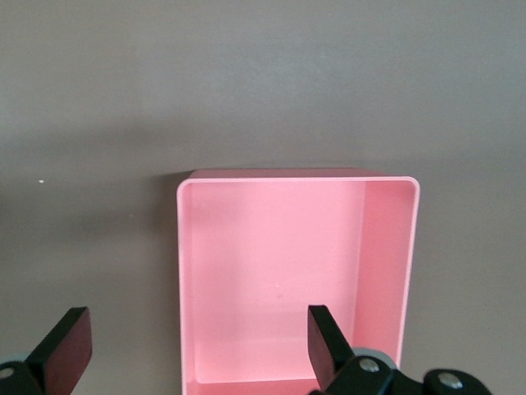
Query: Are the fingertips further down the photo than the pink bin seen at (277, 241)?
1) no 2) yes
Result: 2) yes
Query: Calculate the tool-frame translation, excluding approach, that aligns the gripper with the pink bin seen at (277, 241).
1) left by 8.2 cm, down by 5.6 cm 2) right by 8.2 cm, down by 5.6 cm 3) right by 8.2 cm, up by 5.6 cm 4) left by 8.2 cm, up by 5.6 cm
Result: 2) right by 8.2 cm, down by 5.6 cm
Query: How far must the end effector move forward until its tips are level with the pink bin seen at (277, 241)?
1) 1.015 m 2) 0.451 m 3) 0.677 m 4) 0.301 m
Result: 4) 0.301 m
